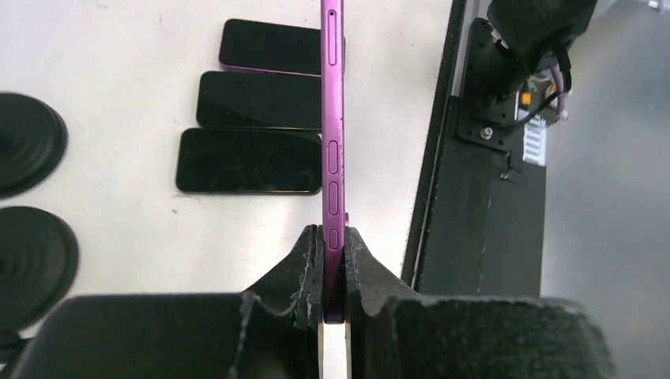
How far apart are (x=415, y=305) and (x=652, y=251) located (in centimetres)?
50.6

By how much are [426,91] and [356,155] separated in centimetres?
12.9

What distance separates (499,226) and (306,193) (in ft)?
0.704

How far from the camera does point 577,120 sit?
43.9 cm

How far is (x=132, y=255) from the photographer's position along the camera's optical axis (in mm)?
316

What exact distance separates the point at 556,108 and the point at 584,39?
15.4cm

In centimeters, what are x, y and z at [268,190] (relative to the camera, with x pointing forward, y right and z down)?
(34.7, -7.2, -0.2)

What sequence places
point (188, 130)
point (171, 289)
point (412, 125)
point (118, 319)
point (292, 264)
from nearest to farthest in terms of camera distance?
point (118, 319)
point (292, 264)
point (171, 289)
point (188, 130)
point (412, 125)

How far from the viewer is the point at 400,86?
422mm

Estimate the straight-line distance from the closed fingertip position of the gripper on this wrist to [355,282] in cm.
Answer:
6.5

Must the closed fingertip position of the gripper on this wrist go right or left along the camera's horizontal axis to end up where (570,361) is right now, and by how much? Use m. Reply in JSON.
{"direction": "right", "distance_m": 0.022}

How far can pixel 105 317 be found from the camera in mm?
32

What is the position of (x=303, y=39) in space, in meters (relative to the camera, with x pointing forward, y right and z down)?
(0.415, -0.044, -0.186)

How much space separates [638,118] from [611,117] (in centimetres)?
4.2

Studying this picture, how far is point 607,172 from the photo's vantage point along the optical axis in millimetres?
420

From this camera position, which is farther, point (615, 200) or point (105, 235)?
point (615, 200)

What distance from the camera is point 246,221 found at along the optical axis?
34.1 centimetres

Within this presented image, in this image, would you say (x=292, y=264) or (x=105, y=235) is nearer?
(x=292, y=264)

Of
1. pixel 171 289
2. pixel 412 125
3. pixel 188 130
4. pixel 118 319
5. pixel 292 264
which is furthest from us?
pixel 412 125

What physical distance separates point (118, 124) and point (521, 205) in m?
0.449

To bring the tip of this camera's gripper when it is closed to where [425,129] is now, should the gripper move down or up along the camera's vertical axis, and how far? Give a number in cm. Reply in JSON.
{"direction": "up", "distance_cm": 9.4}

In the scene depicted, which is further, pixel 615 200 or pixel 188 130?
pixel 615 200

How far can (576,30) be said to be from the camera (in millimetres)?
315

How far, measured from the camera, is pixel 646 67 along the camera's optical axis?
488 mm

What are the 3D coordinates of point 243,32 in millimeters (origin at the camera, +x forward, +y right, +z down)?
(405, -114, -191)

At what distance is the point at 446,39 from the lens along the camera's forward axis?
457mm

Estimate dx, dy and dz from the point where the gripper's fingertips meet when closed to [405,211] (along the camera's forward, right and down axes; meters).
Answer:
(0.218, 0.072, 0.001)
